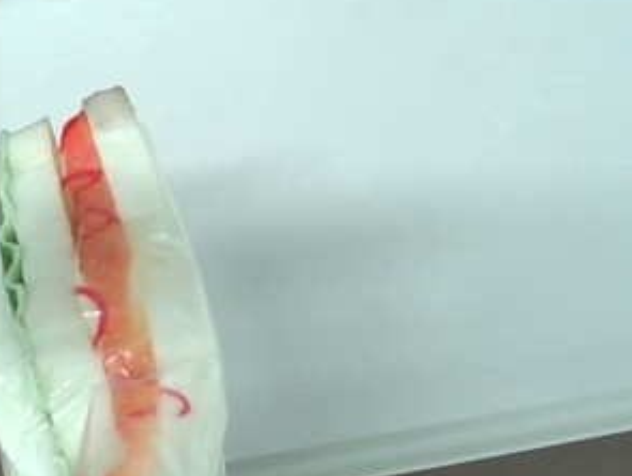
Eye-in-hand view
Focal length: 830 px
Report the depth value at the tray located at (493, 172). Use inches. 16.3 in
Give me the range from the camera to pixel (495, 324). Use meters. 0.430 m
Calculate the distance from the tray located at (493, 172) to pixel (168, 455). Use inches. 12.1 in
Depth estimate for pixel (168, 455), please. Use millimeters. 133 mm
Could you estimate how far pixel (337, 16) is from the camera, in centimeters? 38.4 cm
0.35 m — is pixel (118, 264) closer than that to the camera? yes
